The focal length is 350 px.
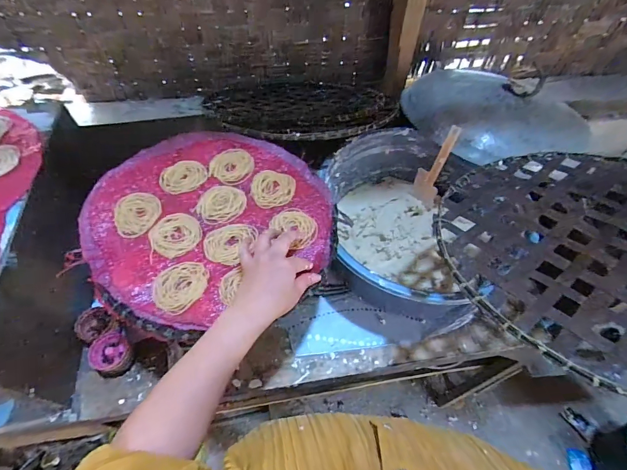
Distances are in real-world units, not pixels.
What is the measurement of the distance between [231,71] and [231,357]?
2.479 ft

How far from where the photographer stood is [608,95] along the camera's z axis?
100.4cm

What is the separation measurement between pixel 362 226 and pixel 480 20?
619mm

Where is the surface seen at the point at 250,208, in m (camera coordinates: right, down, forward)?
(-0.099, -0.042, 0.561)

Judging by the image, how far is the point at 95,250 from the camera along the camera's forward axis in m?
0.504

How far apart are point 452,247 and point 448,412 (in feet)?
3.620

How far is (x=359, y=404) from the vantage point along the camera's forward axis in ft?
4.289

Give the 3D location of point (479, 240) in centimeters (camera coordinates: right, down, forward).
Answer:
(21.2, 0.8, 44.6)

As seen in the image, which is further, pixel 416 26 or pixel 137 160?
pixel 416 26

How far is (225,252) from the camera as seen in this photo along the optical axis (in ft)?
1.693

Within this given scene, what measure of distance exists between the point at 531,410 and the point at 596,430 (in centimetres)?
19.2

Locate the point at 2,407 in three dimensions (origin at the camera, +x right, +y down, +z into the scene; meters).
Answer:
(-0.537, 0.297, 0.617)

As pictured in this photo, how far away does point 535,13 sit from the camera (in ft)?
2.918

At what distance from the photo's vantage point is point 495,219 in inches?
18.56

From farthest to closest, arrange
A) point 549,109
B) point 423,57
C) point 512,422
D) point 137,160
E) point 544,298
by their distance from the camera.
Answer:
1. point 512,422
2. point 423,57
3. point 549,109
4. point 137,160
5. point 544,298

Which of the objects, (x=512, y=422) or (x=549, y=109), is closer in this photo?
(x=549, y=109)

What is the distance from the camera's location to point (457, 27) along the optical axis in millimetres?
899

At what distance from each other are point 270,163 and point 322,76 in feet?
1.471

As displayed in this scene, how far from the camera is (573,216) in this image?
1.499 feet

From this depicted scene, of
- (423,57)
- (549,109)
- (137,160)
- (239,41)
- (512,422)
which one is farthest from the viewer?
(512,422)

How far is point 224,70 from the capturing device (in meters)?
0.886

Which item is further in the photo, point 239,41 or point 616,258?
point 239,41

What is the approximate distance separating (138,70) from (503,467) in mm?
1017
